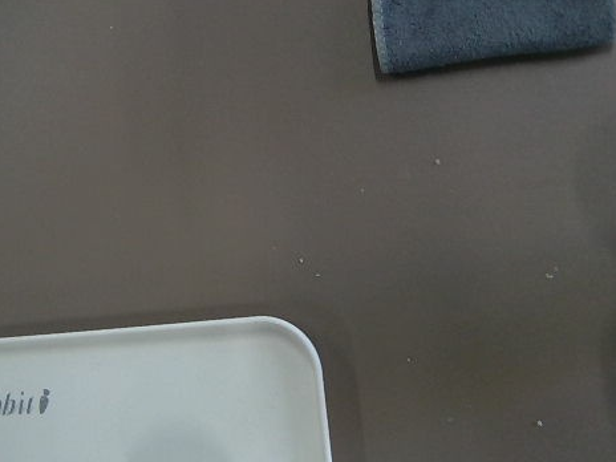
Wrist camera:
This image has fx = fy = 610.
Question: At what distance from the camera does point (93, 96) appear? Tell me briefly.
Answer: The camera is 40.3 cm from point (93, 96).

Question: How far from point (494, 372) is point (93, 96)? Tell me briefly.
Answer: I get 30.2 cm.

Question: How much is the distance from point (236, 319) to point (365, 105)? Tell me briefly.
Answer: roughly 14.7 cm

